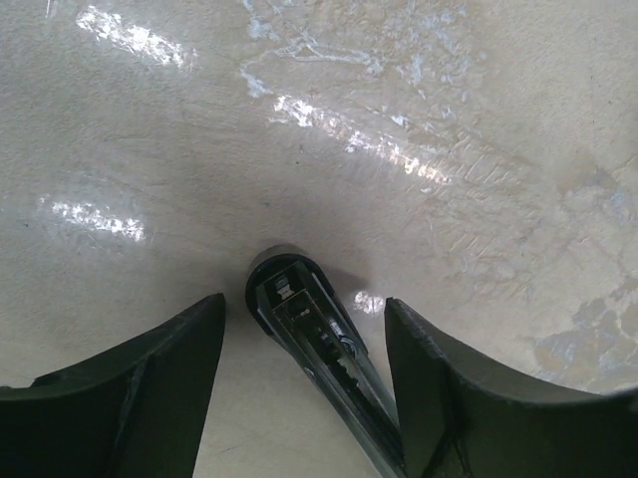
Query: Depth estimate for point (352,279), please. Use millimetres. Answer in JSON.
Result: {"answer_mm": 160}
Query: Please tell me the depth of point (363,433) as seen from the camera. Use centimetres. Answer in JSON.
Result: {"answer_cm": 15}
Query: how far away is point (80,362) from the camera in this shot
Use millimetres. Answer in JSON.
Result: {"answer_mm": 82}
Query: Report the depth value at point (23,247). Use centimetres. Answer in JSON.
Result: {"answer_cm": 13}
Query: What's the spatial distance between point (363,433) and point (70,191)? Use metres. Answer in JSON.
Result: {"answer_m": 0.14}
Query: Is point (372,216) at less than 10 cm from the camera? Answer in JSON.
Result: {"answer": false}
